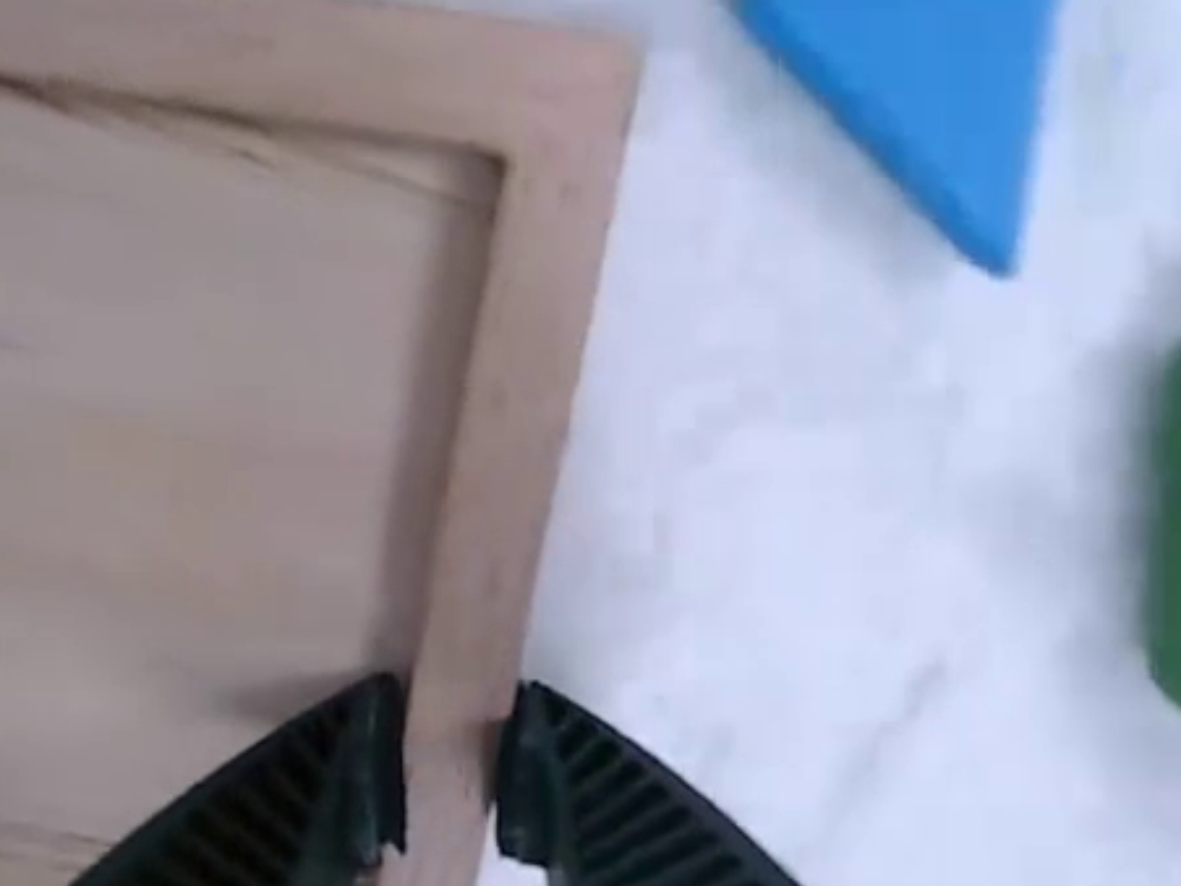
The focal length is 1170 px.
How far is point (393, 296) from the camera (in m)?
0.103
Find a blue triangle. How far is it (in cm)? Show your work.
Pixel: (918, 30)
Edges: (788, 66), (1039, 102)
Span in pixels = √((1039 − 788)² + (102 − 66)²) = 254 px
True span ≈ 1.9 cm
Distance = focal length × true span / span in pixels = 1170 × 1.9 / 254 = 8.8 cm
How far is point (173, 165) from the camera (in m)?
0.100
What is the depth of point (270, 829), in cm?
10.1
